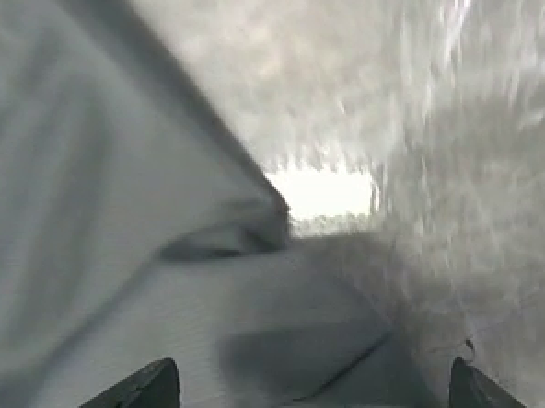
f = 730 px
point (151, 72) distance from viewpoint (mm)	190
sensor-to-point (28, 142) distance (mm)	208
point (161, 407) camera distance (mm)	133
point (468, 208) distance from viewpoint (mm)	160
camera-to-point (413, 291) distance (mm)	167
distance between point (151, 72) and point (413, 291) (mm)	85
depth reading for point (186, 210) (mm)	189
